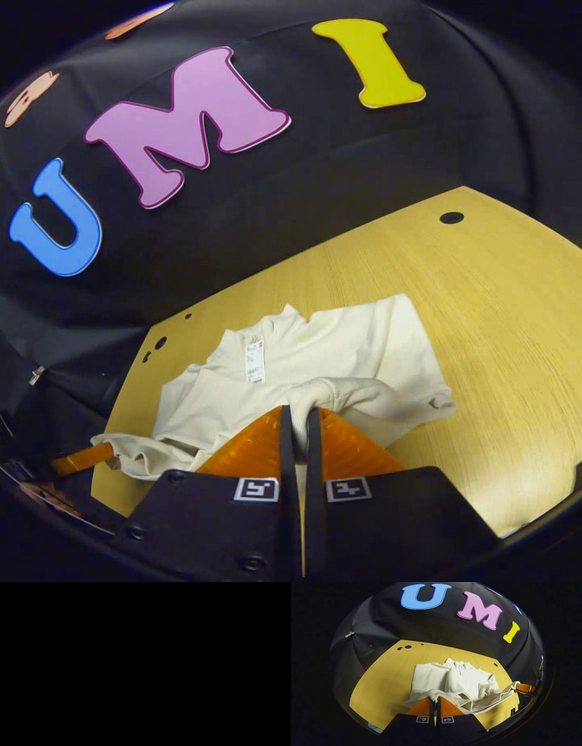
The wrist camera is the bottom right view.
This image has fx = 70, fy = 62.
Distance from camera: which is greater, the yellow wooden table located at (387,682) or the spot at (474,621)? The spot at (474,621), by depth.
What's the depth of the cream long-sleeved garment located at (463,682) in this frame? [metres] Close to 0.314 m.
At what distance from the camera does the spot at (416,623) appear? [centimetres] It's 44.1 cm away.
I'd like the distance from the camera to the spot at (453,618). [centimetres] The spot at (453,618) sits about 38.8 cm away.
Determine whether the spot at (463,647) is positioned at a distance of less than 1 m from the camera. yes
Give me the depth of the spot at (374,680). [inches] Maybe 9.8 in.
